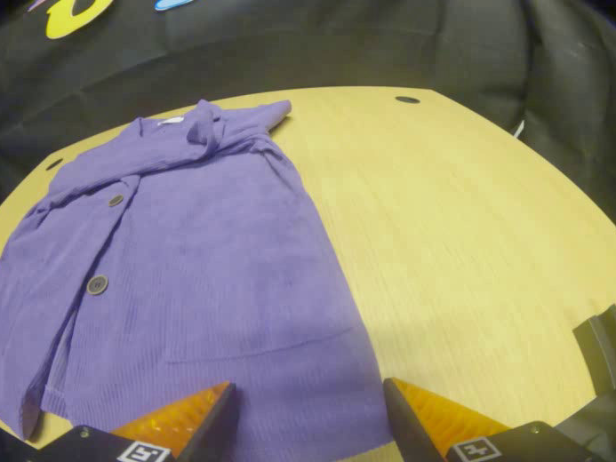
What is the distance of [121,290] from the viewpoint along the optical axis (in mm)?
188

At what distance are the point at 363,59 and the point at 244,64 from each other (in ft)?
0.929

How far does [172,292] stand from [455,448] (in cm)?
19.8

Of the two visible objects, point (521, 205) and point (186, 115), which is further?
point (186, 115)

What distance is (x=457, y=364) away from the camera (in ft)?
0.463

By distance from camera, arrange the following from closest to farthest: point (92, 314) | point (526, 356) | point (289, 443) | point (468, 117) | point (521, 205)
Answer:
point (289, 443), point (526, 356), point (92, 314), point (521, 205), point (468, 117)

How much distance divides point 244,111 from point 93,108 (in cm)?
51.5

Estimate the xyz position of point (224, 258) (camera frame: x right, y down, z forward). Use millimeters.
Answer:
(-63, 23, 208)

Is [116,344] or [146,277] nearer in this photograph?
[116,344]

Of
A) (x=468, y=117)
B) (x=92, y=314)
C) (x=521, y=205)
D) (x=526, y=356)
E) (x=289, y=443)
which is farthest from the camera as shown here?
(x=468, y=117)

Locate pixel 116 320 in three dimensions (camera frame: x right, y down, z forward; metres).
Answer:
(-0.142, 0.070, 0.167)

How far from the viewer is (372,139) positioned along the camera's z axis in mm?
374

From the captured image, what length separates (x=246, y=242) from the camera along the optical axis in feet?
0.724

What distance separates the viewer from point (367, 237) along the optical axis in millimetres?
229

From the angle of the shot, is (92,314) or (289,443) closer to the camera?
(289,443)

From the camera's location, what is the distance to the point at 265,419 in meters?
0.118

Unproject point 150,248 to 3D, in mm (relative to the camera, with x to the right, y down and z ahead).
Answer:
(-137, 14, 221)

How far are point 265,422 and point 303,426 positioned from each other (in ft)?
0.068

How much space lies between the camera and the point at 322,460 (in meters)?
0.101

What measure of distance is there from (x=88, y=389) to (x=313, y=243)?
209 millimetres

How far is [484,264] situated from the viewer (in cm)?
19.9

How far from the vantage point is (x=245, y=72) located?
58.2cm

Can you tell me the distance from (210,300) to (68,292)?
5.63 inches
